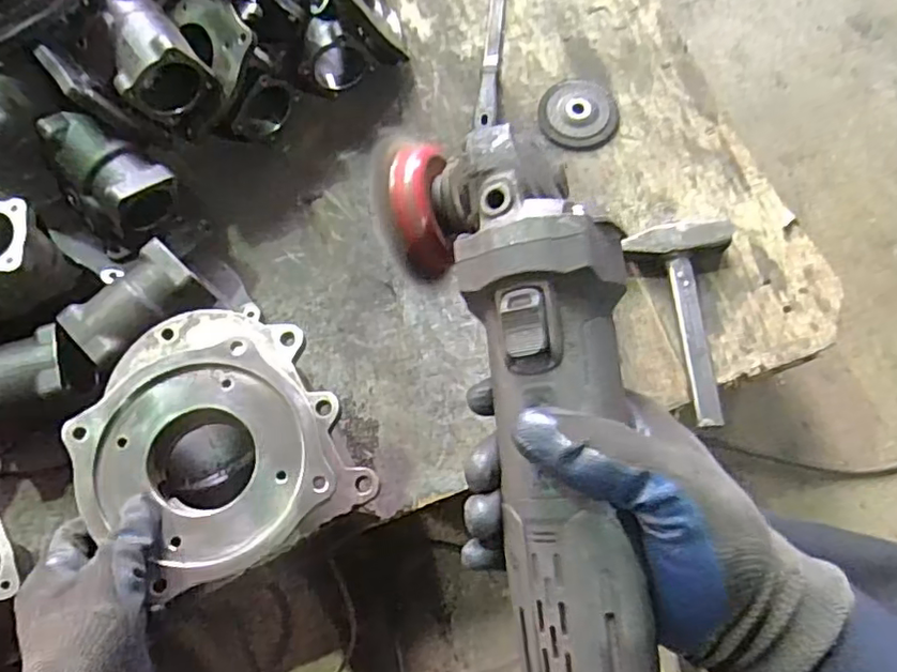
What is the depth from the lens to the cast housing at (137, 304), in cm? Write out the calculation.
Edges: (77, 346), (178, 258)
True span across the line of sight ≈ 13.5 cm
Span in pixels = √((178 − 77)² + (346 − 258)²) = 134 px
Focal length ≈ 640 px
Depth = focal length × true span / span in pixels = 640 × 13.5 / 134 = 64.5 cm
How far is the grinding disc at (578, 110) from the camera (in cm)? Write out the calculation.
Edges: (537, 115), (619, 115)
True span across the line of sight ≈ 9.9 cm
Span in pixels = 619 − 537 = 82 px
Depth = focal length × true span / span in pixels = 640 × 9.9 / 82 = 77.3 cm
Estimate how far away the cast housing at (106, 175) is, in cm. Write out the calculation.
Edges: (58, 112), (157, 233)
True span across the line of sight ≈ 16.3 cm
Span in pixels = √((157 − 58)² + (233 − 112)²) = 156 px
Depth = focal length × true span / span in pixels = 640 × 16.3 / 156 = 66.9 cm
